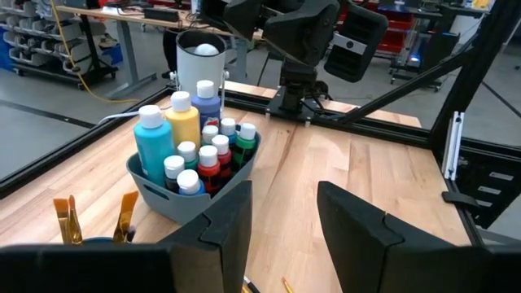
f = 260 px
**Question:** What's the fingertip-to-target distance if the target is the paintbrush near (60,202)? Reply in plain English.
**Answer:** The gap from the gripper tips to the paintbrush near (60,202) is around 7.9 in.

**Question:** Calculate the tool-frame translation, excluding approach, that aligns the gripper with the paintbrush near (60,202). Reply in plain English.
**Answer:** The sideways and vertical offset from the gripper's axis to the paintbrush near (60,202) is 6.8 in to the left and 2.2 in down.

